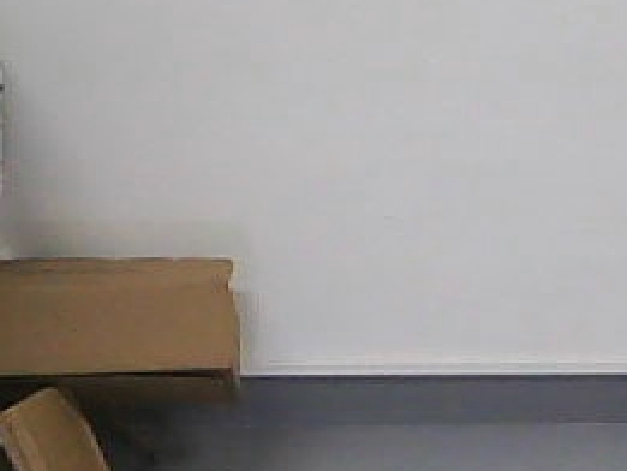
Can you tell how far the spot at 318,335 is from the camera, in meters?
2.211

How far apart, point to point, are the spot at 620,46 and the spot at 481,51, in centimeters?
23.6

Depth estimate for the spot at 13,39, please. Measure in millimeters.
2069

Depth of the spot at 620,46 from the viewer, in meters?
2.038

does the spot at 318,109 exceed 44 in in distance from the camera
yep

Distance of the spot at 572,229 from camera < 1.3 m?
nope

